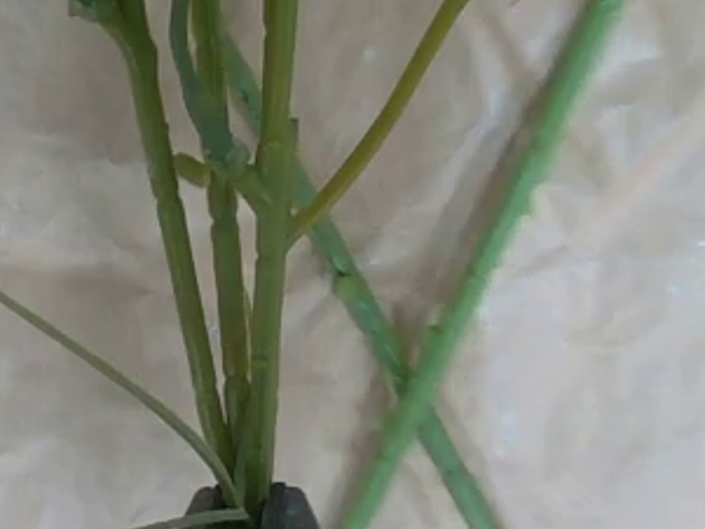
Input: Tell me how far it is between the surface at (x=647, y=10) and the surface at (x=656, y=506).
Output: 88 mm
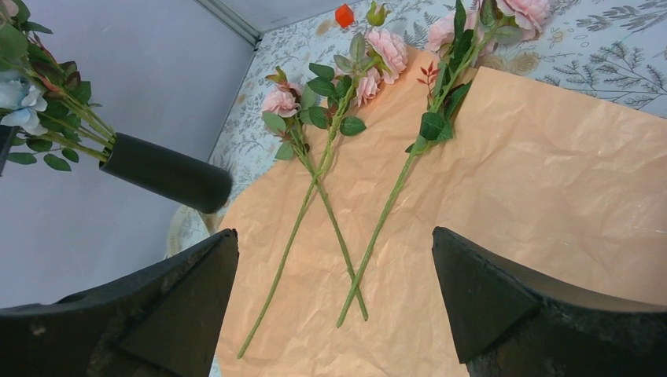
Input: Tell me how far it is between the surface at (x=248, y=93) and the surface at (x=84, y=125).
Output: 340 mm
